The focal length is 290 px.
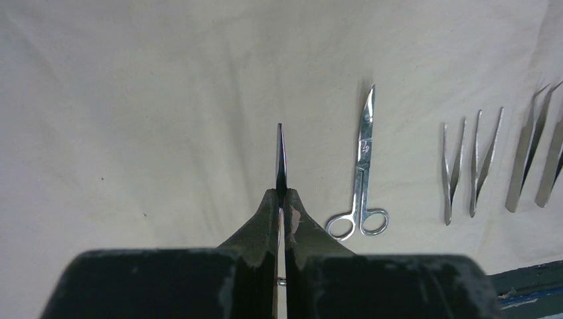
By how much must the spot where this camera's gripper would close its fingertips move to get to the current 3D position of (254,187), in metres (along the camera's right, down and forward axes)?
(-0.022, 0.002, 0.065)

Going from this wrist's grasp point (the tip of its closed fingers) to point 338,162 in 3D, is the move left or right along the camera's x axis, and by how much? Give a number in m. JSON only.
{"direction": "right", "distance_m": 0.041}

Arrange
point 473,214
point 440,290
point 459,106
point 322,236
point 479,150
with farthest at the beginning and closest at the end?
point 473,214, point 479,150, point 459,106, point 322,236, point 440,290

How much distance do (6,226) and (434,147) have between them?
1.043 feet

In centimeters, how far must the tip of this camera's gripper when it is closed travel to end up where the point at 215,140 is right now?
7.0

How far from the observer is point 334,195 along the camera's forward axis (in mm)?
229

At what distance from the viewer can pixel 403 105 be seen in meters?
0.20

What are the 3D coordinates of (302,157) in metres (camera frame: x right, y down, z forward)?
(0.012, -0.002, 0.208)

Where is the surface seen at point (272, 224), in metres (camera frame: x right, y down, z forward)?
(-0.005, 0.022, 0.097)

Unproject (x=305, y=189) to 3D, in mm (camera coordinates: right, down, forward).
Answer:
(14, 22, 221)

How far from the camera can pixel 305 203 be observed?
22.8cm

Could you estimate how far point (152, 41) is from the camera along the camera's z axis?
6.24 inches

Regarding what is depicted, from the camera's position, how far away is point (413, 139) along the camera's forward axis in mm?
212

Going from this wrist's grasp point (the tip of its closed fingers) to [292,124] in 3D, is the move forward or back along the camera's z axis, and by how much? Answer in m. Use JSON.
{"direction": "forward", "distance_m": 0.045}

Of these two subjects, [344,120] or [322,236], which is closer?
[322,236]

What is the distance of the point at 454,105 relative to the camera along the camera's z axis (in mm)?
202

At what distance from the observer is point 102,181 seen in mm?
195

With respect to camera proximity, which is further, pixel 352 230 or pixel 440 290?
pixel 352 230

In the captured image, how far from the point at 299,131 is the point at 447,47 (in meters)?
0.11

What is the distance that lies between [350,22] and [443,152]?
0.12m

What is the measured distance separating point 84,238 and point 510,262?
40.2 centimetres

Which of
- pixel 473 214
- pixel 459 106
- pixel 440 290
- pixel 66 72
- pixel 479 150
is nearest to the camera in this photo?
pixel 440 290

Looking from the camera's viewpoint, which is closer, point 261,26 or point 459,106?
point 261,26

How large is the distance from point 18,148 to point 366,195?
24.0 cm

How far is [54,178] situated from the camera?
189 mm

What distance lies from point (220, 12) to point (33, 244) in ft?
0.71

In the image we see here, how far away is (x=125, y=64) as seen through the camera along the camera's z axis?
162 mm
